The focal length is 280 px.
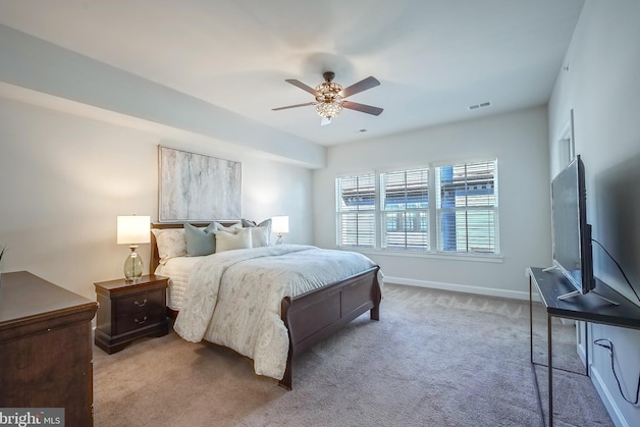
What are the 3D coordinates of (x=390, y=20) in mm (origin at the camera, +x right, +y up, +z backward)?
(559, 1521, -2226)

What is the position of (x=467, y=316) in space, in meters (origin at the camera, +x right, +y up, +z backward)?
(1.85, -1.29, -3.55)

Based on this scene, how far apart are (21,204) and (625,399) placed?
15.6 feet

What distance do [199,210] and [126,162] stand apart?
3.53ft

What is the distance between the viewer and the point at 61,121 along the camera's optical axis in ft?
9.53

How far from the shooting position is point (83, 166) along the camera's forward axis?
3037 millimetres

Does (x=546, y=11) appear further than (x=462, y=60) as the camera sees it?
No

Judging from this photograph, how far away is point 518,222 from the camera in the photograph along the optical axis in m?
4.23

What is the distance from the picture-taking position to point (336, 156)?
6.12 m

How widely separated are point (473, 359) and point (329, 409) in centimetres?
144

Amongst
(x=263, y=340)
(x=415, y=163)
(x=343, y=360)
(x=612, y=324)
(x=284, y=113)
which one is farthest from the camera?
(x=415, y=163)

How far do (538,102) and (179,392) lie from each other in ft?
17.3

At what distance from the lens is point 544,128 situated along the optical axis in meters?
4.03

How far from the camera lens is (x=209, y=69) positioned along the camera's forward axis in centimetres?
292

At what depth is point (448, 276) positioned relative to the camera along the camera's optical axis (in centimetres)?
478

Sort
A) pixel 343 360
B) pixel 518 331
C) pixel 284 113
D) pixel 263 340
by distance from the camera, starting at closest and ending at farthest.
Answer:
pixel 263 340 → pixel 343 360 → pixel 518 331 → pixel 284 113

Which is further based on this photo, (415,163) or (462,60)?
(415,163)

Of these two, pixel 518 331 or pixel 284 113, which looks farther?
pixel 284 113

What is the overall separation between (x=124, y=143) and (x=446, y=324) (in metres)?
4.38

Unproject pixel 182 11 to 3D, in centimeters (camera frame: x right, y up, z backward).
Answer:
(-102, 150, -210)

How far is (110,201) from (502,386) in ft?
13.8

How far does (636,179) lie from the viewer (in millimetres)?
1396

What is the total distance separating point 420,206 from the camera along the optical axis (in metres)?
5.11
